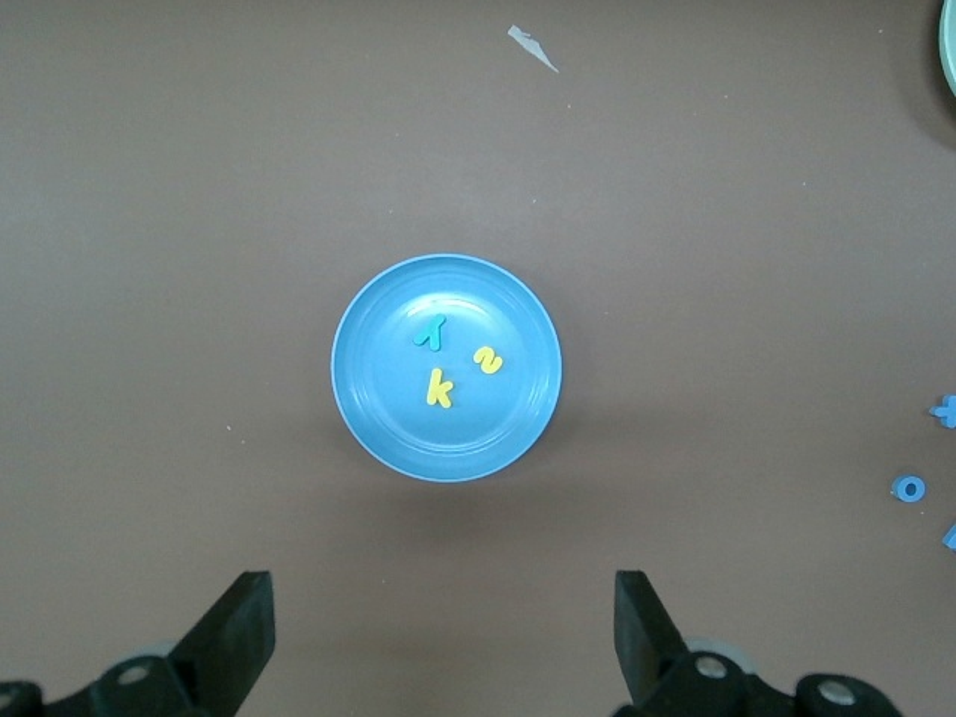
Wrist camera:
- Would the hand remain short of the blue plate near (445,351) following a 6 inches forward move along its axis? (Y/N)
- Y.
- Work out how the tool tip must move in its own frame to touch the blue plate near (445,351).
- 2.3 centimetres to the left / 4.3 centimetres up / 35.4 centimetres forward.
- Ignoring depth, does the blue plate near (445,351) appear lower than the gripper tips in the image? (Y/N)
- N.
